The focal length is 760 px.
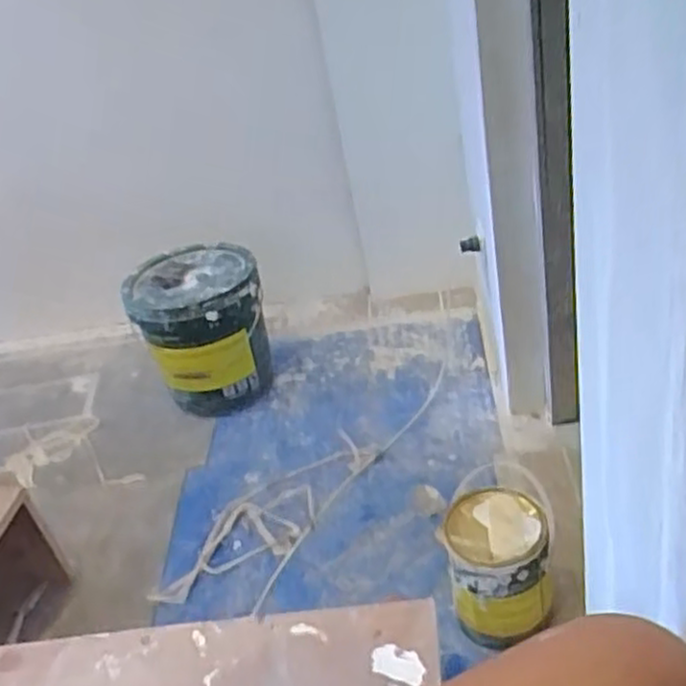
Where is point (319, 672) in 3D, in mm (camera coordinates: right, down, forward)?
(-17, 245, 572)

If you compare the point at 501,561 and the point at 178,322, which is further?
the point at 178,322

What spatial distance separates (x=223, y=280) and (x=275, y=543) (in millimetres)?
550

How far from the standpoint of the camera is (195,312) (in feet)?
5.18

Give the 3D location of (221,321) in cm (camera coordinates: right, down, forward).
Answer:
(-25.3, -4.4, 162.4)

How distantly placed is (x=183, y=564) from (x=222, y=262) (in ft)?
2.11

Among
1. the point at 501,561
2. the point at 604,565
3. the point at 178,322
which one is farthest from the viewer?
the point at 178,322

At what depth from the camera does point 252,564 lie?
4.642 ft

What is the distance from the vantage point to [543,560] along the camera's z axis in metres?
1.10

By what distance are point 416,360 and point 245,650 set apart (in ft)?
4.26

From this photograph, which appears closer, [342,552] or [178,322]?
[342,552]

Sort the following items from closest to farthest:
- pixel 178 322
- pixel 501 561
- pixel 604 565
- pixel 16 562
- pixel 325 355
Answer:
pixel 604 565
pixel 501 561
pixel 16 562
pixel 178 322
pixel 325 355

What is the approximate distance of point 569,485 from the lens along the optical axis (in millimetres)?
1379

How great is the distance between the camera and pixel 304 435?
5.501 feet

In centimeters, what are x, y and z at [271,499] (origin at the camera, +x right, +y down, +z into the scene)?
(-14.1, 31.0, 152.8)

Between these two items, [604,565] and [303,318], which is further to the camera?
[303,318]

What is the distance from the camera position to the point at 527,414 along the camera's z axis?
64.30 inches

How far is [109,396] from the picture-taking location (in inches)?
73.02

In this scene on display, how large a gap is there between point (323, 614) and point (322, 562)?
84.9 centimetres

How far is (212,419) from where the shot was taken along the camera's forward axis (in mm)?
1763

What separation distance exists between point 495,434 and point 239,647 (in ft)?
3.49

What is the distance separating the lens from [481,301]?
5.856 feet

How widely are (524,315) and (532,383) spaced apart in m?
0.15
